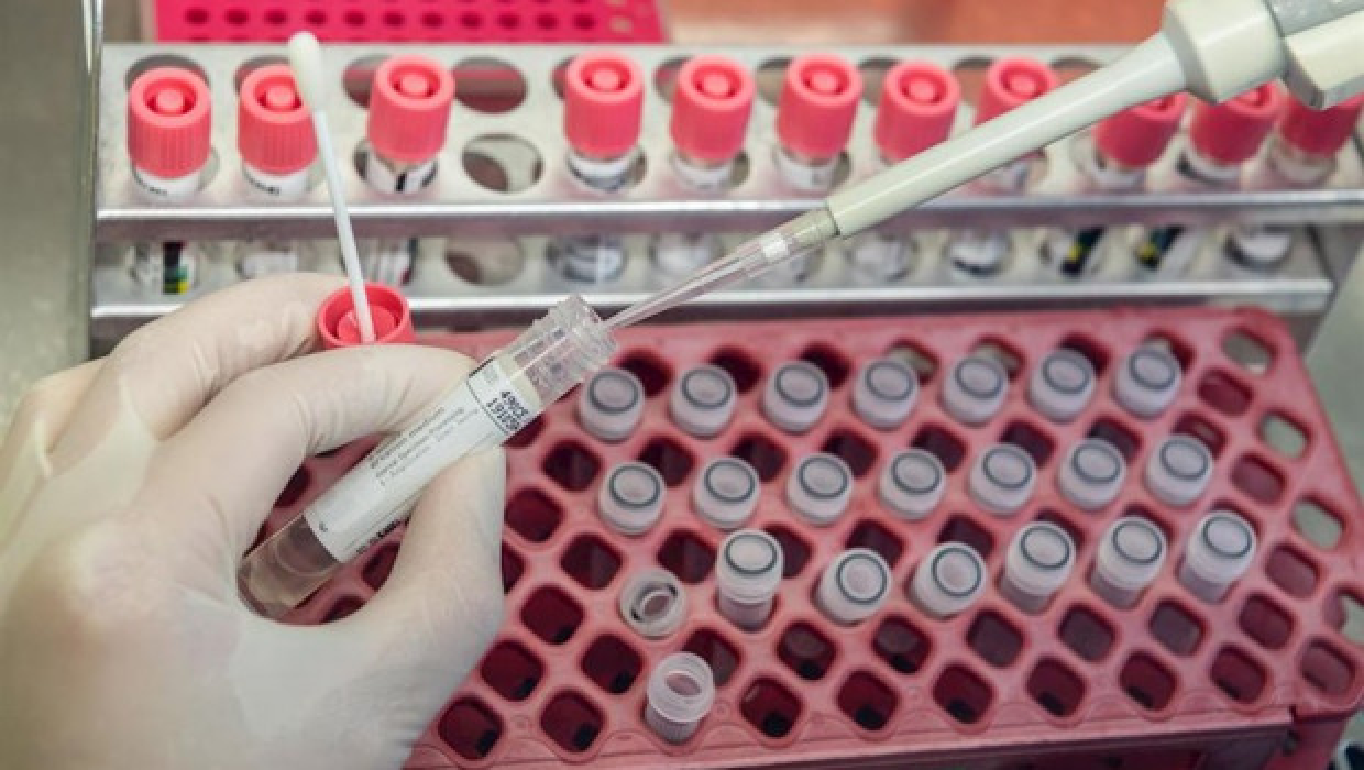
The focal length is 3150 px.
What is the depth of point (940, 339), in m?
0.751
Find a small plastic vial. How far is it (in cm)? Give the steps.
Pixel: (427, 454)
Edge pixels: (247, 599), (599, 317)
Span in pixels = √((599 − 247)² + (599 − 317)²) = 451 px
Actual span ≈ 9.3 cm
Distance = focal length × actual span / span in pixels = 3150 × 9.3 / 451 = 65.0 cm
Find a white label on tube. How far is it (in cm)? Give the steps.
Pixel: (416, 463)
Edge pixels: (320, 540), (513, 383)
Span in pixels = √((513 − 320)² + (540 − 383)²) = 249 px
Actual span ≈ 5.1 cm
Distance = focal length × actual span / span in pixels = 3150 × 5.1 / 249 = 64.5 cm
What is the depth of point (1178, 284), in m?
0.779
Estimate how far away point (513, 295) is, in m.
0.752
